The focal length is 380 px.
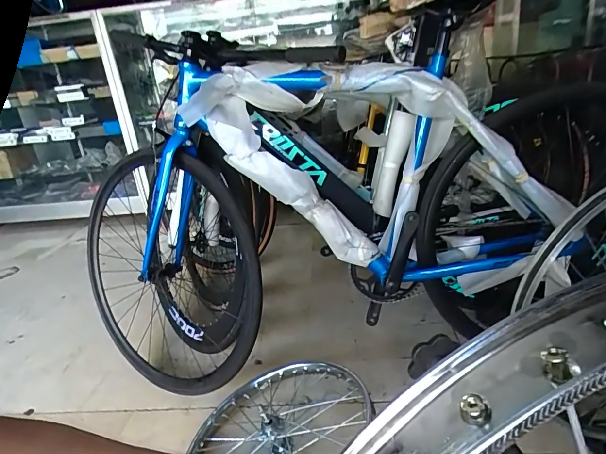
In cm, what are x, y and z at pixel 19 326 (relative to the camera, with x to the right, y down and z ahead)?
(-108.1, 38.1, 145.9)

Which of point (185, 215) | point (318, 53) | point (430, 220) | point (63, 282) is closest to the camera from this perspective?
point (318, 53)

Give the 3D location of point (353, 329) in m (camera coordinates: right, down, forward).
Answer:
(0.156, 0.316, 1.178)

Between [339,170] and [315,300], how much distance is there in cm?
50.0

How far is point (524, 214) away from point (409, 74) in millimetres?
465

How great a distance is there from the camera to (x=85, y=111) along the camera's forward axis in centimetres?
242.9

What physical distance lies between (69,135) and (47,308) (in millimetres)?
1278

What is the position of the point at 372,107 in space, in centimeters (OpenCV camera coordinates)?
(24.6, -42.2, 134.9)

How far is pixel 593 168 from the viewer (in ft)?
3.673

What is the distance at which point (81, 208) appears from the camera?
2342 mm

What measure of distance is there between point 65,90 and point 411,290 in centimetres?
230.4

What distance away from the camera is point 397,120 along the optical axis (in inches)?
42.40

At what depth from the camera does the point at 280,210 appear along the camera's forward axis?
213.8 centimetres

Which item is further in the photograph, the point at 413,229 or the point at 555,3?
the point at 555,3

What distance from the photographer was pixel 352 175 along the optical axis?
1244mm

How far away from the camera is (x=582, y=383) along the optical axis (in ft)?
0.413

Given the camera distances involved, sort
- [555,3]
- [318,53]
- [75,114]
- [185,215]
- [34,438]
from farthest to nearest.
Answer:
[75,114], [555,3], [185,215], [318,53], [34,438]

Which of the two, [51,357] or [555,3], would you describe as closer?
[51,357]

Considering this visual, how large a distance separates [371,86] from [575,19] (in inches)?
60.13

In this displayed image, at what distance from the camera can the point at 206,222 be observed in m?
1.131

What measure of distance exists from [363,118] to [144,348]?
1.113m

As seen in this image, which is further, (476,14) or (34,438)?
(476,14)

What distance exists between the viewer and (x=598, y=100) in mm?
896
